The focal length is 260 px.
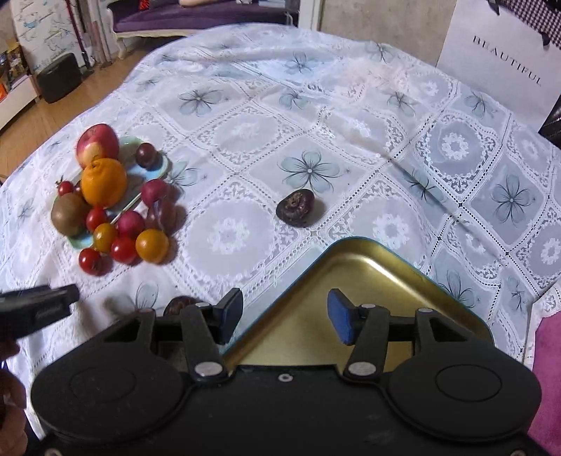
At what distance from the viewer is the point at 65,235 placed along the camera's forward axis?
9.81 inches

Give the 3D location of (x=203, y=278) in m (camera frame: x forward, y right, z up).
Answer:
(0.246, -0.083, -0.047)

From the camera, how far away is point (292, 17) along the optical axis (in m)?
0.80

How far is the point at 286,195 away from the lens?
29.7 centimetres

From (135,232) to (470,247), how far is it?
44.8 centimetres

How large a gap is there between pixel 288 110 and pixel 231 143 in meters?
0.11

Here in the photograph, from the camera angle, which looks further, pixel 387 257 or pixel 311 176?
pixel 311 176

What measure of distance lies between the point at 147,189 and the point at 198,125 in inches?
5.95

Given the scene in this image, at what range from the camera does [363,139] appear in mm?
333

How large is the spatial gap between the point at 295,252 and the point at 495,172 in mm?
323

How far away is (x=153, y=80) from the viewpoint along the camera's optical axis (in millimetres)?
481

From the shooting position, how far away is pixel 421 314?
8.0cm

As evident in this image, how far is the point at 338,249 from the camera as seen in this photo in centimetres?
24.8

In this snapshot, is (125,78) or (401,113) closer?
(401,113)

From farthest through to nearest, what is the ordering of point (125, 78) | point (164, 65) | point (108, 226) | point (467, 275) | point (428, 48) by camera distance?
point (125, 78) → point (164, 65) → point (428, 48) → point (467, 275) → point (108, 226)

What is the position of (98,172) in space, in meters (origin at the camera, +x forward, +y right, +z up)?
(0.252, -0.230, 0.072)

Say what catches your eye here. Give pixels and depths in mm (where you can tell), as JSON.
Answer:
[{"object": "apple", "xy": [97, 144], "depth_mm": 273}, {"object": "pale green plate", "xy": [159, 169], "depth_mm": 331}, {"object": "gold tray", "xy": [404, 277], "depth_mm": 236}, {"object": "kiwi", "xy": [68, 213], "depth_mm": 245}, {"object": "white paper bag", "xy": [498, 64]}, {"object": "lace tablecloth", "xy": [350, 122]}]

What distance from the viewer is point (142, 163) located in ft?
1.03
